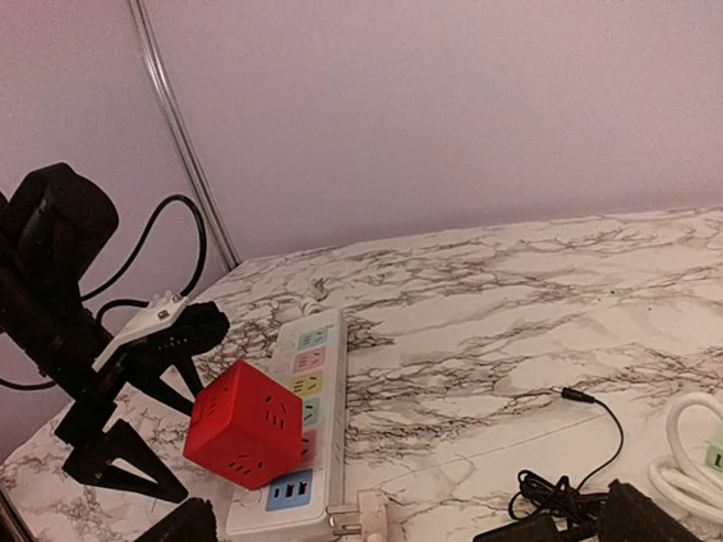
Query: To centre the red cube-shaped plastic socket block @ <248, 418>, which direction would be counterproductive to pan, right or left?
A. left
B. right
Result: B.
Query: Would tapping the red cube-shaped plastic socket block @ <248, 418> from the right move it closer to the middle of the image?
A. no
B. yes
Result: A.
